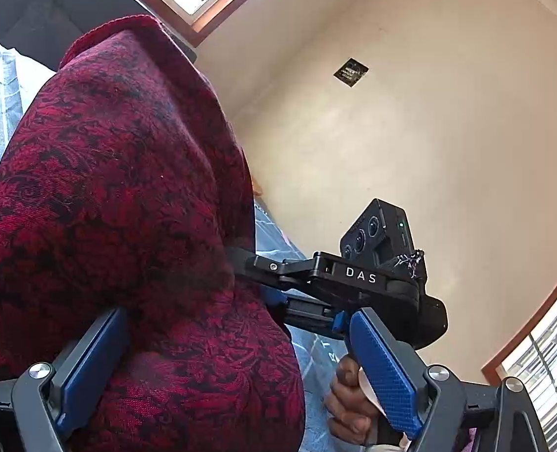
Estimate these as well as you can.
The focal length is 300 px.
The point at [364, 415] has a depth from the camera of 0.20 metres.
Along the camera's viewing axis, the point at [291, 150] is 1.89 metres out.
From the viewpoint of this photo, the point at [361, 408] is 0.21 metres away.
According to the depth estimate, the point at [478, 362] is 1.29 metres from the camera.
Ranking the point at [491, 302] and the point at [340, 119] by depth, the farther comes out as the point at [340, 119].
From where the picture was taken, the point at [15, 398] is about 0.04 metres away.
